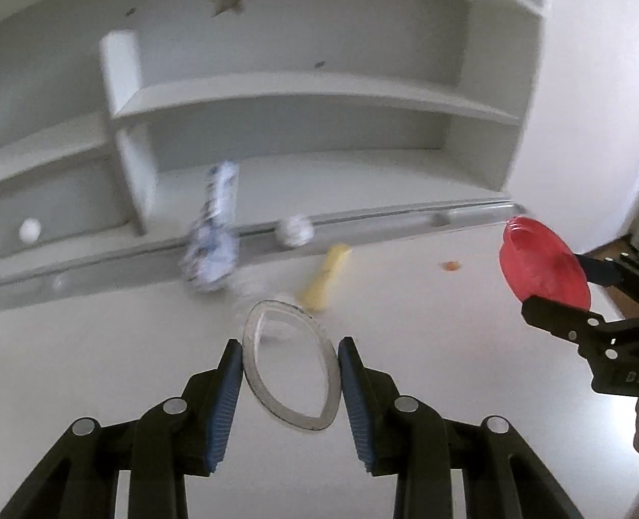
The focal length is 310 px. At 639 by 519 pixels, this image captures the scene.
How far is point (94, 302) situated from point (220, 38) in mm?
343

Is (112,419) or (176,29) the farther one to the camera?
(176,29)

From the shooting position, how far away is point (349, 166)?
0.446 meters

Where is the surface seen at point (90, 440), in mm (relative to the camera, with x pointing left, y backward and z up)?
(57, -53, -46)

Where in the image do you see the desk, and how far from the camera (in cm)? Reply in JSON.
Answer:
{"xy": [83, 372], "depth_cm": 18.9}

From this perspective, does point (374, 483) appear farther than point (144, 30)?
No

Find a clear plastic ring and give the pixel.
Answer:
[289,365]

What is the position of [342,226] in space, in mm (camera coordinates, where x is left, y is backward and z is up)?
(-26, -346, 37)

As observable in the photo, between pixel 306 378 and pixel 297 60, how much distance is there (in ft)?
1.271

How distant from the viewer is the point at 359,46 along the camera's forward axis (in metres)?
0.374

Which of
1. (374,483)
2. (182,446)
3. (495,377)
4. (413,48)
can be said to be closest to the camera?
(182,446)

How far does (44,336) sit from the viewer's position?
203 millimetres

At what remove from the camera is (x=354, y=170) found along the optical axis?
0.439 meters

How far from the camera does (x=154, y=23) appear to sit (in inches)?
10.18

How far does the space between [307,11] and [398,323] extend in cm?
39.5

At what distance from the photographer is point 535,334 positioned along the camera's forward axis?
0.265 m

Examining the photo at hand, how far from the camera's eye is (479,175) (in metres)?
0.487

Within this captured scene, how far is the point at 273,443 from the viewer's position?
0.590 feet

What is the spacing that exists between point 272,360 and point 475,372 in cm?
17.2
